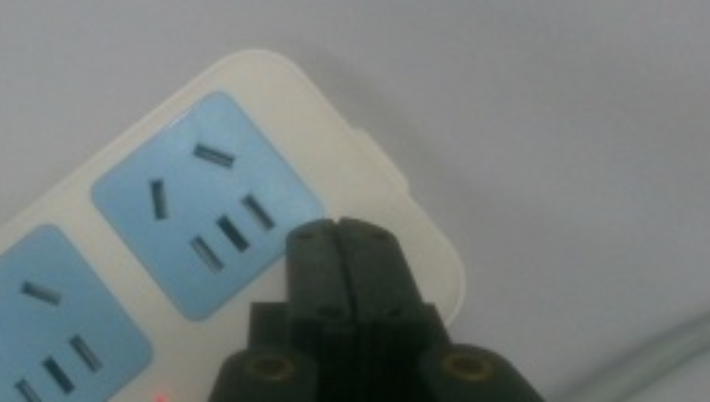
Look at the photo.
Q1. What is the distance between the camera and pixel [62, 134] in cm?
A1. 14

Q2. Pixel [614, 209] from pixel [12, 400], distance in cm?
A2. 15

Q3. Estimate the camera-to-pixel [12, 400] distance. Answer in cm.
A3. 10

